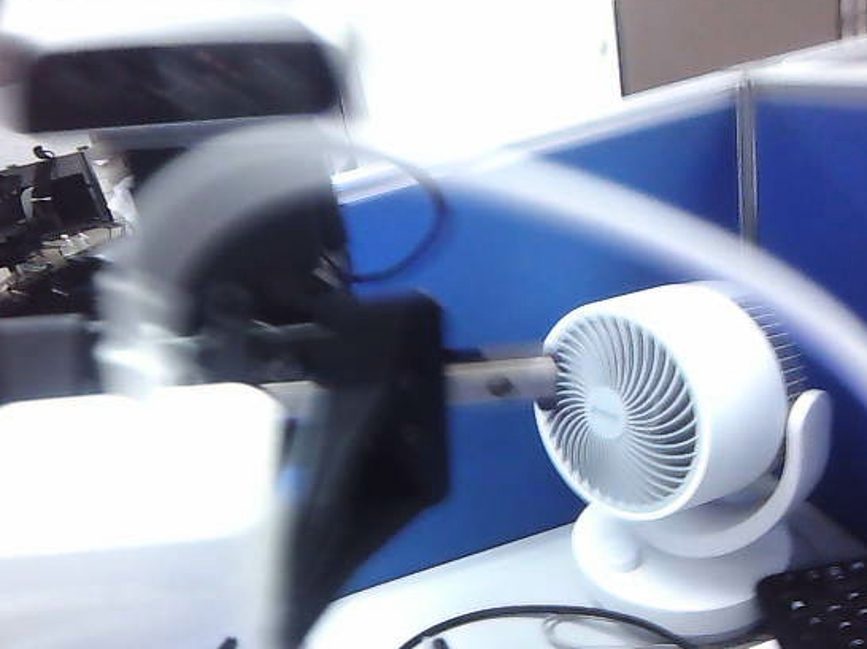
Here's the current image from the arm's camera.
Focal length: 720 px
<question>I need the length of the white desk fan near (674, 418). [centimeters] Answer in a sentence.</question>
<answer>The longest visible dimension of the white desk fan near (674, 418) is 30.7 cm.</answer>
